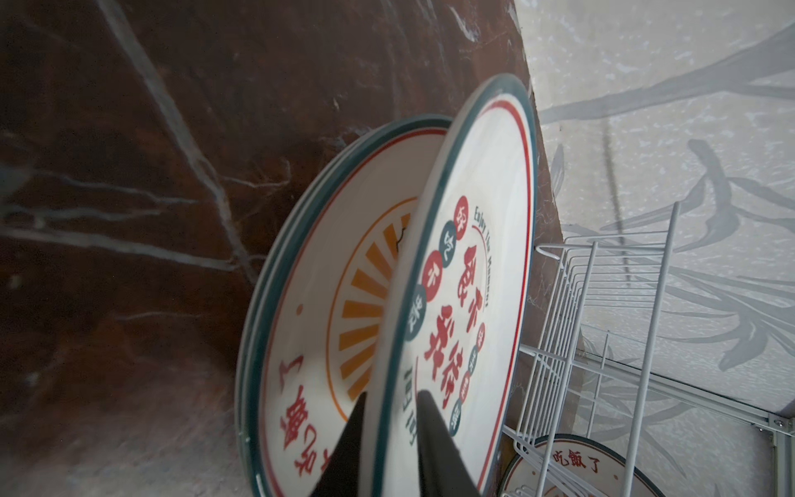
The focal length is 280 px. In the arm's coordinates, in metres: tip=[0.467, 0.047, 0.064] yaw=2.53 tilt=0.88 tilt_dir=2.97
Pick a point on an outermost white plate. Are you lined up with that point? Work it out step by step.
Outermost white plate: at (316, 309)
Going straight down, the gripper lands at: (343, 372)
Gap right in the image ≈ -0.013 m
Gap up in the image ≈ 0.029 m
Image right, in the arm's axes = (cos(yaw), sin(yaw)) = (cos(2.53), sin(2.53)) = (-0.819, 0.574)
Image up, in the arm's axes = (-sin(yaw), cos(yaw)) = (-0.574, -0.819)
Move = gap right · image right + gap up · image up = -0.013 · (-0.819, 0.574) + 0.029 · (-0.574, -0.819) = (-0.006, -0.031) m
Target = tip + move = (0.467, 0.047) + (-0.006, -0.031) = (0.461, 0.016) m
Distance to move = √((-0.006)² + (-0.031)²) = 0.032 m
Lined up (within 0.02 m)? 0.032 ≥ 0.02, so no
